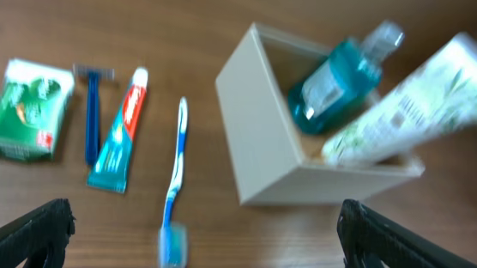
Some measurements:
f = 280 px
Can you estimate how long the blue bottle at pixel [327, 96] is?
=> About 17.5 centimeters.
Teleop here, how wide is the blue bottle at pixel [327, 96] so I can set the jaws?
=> Roughly 7.2 centimeters.
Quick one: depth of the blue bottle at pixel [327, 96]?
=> Estimated at 38.1 centimeters.
